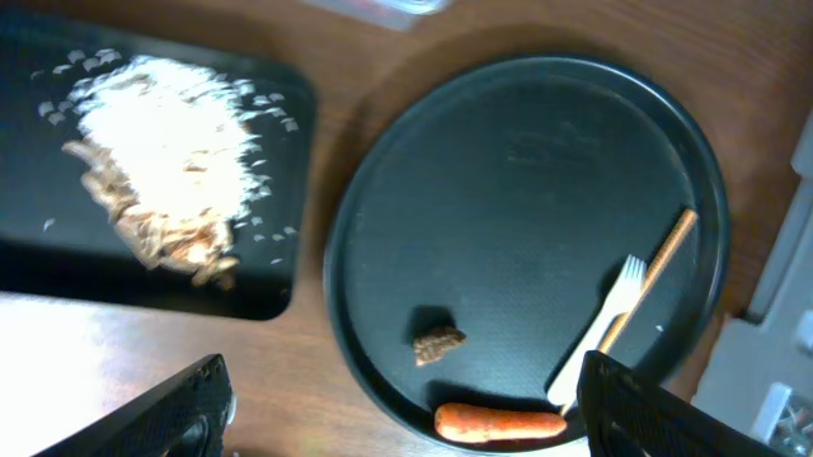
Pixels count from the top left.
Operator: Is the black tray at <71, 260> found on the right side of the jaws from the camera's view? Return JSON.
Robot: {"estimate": false}
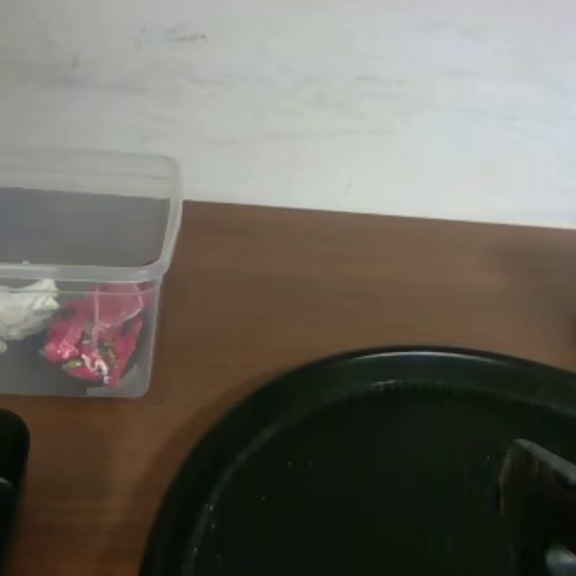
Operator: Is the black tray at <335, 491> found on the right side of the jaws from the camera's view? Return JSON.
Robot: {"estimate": true}
